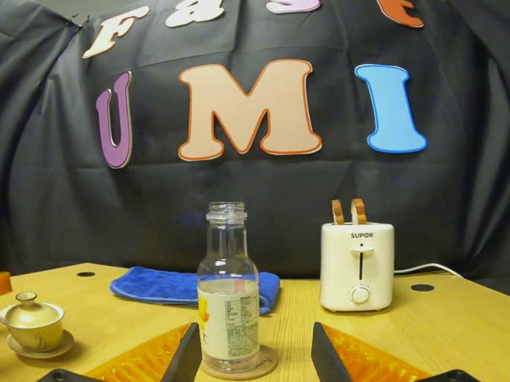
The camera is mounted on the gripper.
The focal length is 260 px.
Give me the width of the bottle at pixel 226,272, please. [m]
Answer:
Approximately 0.05 m.
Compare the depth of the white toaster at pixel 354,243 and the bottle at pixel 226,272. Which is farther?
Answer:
I'd go with the white toaster.
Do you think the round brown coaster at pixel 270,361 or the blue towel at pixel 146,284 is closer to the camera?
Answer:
Should be the round brown coaster.
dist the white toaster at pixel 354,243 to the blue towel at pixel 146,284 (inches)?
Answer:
Roughly 16 in.
